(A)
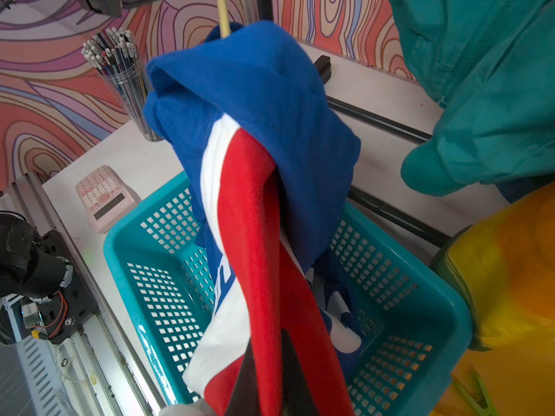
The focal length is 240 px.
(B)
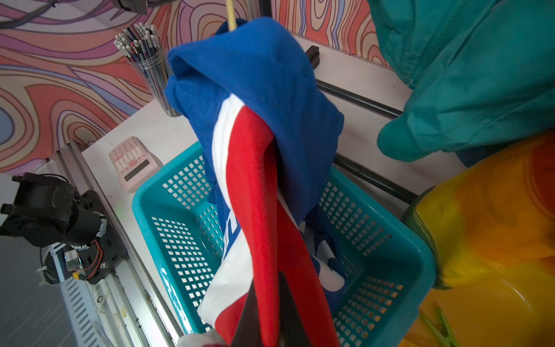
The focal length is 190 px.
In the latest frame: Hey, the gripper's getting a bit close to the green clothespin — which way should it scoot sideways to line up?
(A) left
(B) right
(B)
